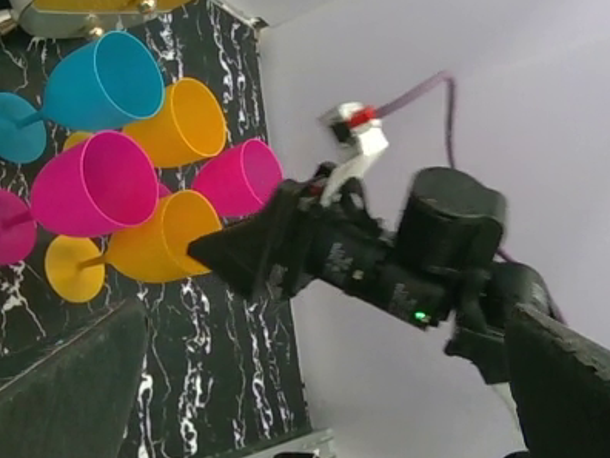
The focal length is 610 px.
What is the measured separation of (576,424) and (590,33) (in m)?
0.889

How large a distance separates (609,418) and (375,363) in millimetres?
905

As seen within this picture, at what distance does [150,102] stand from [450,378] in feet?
1.952

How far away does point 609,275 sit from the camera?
791mm

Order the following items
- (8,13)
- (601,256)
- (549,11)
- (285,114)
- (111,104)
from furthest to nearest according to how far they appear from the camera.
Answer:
(285,114) → (549,11) → (601,256) → (8,13) → (111,104)

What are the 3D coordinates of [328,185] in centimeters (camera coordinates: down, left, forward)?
(-3.3, -1.8, 45.5)

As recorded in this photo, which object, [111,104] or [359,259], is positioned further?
[111,104]

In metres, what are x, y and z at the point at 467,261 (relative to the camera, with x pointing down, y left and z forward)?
(0.022, -0.112, 0.412)

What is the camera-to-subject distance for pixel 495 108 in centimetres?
90.0

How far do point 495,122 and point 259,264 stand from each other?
1.868ft

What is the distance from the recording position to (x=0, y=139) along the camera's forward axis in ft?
1.976

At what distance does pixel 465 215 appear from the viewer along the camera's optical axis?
1.287 ft

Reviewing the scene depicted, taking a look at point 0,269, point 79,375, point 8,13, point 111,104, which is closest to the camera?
point 79,375

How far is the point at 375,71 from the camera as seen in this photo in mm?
1017

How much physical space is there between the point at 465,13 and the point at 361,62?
192 mm

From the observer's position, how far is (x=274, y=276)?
470 mm

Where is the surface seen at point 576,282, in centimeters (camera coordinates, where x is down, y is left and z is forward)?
(7.4, -37.3, 81.2)

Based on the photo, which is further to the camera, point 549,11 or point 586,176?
point 549,11

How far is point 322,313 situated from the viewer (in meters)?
1.014

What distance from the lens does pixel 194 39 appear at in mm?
934

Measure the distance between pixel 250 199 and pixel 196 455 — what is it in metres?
0.317

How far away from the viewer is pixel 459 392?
2.910ft

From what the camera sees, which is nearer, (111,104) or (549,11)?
(111,104)
